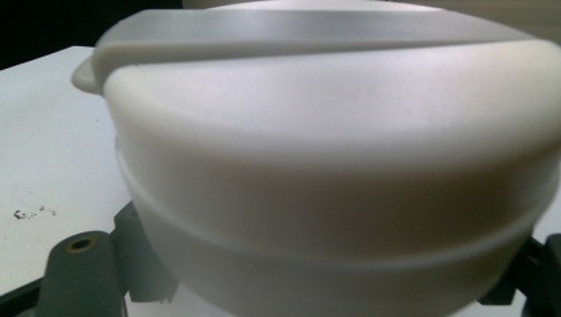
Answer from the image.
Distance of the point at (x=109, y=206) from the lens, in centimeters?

Approximately 19.9 centimetres.

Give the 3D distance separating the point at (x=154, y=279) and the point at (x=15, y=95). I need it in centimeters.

Just about 44.1 centimetres.

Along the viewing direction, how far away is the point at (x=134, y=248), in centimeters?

Close to 7.0 centimetres.

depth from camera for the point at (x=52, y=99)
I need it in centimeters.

Estimated at 35.3 centimetres.

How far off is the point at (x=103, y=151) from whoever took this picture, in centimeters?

I'd say 25.4 centimetres.

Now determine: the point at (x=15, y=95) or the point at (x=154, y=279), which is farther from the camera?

The point at (x=15, y=95) is the farther one.

